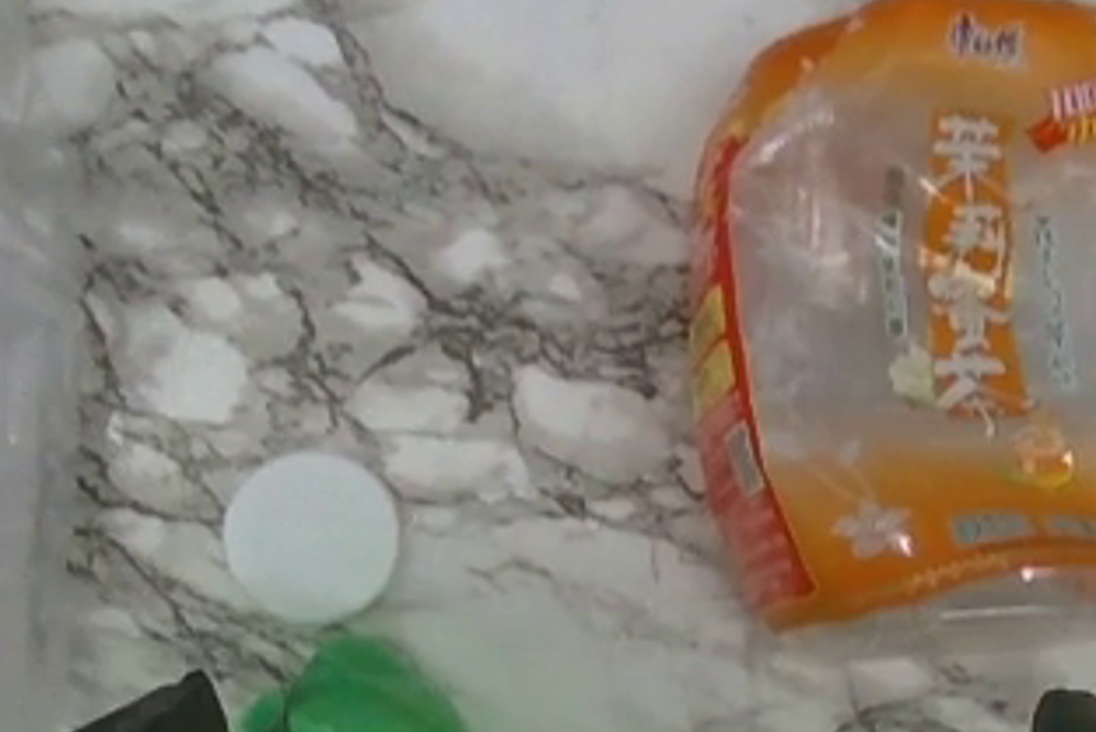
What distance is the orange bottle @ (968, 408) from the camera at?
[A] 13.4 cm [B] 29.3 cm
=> [B]
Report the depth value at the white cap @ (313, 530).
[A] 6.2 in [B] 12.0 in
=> [B]
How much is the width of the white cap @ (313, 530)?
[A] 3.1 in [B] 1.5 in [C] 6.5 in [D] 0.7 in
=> [B]
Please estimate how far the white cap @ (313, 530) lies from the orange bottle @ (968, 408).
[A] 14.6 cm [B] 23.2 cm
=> [A]
